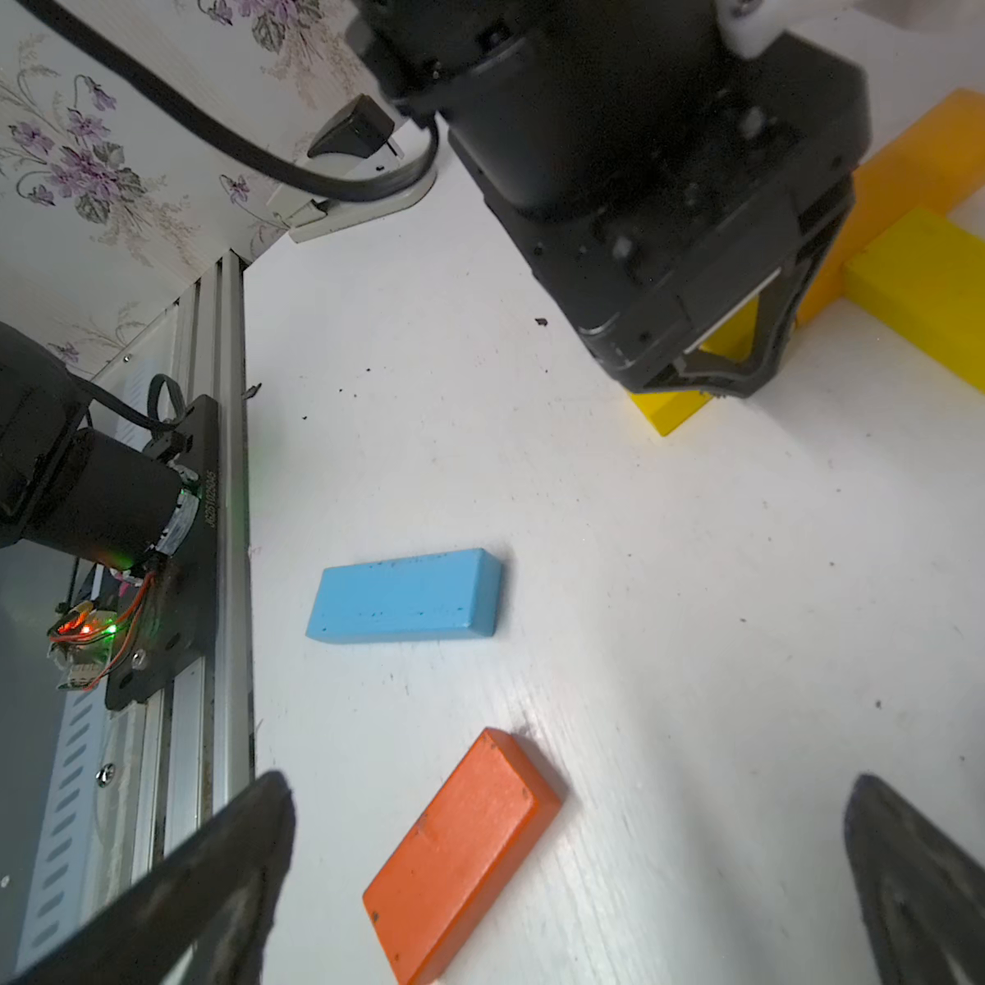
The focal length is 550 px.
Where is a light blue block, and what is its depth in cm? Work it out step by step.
Location: (428, 597)
Opposite edges: (401, 559), (406, 640)
Size in pixels = sqrt((406 - 401)^2 + (640 - 559)^2) = 81 px
Real size ≈ 3.1 cm
Distance from the camera = focal length * real size / size in pixels = 550 * 3.1 / 81 = 21.0 cm
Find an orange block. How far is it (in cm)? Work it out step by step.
Location: (433, 891)
Opposite edges: (412, 827), (499, 892)
Size in pixels = sqrt((499 - 412)^2 + (892 - 827)^2) = 109 px
Real size ≈ 3.2 cm
Distance from the camera = focal length * real size / size in pixels = 550 * 3.2 / 109 = 16.1 cm
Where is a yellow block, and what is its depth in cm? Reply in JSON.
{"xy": [975, 305], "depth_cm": 15.9}
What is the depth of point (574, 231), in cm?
12.4
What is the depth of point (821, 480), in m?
0.171
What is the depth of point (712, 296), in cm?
11.9
